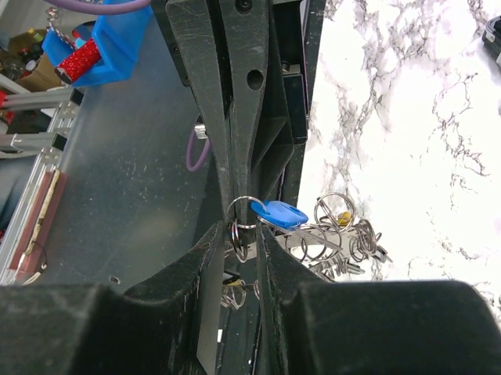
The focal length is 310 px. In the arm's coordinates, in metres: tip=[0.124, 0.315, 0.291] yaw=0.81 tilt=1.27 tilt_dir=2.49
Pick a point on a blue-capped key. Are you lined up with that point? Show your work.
Blue-capped key: at (280, 214)
Where the gripper would land if lowered straight down: (242, 231)
Offset right in the picture ≈ 0.018 m
Offset up in the picture ≈ 0.009 m
Picture right, in the arm's axes = (cos(yaw), sin(yaw)) = (cos(0.81), sin(0.81)) = (0.689, 0.724)
Picture up, in the arm's axes = (-sin(yaw), cos(yaw)) = (-0.724, 0.689)
Move = offset right × picture right + offset up × picture up = 0.018 × (0.689, 0.724) + 0.009 × (-0.724, 0.689) = (0.006, 0.019) m
New position = tip + move = (0.124, 0.315) + (0.006, 0.019) = (0.130, 0.334) m
Distance to move = √(0.006² + 0.019²) = 0.01992 m
Lined up (within 0.02 m)? 0.01992 < 0.02, so yes
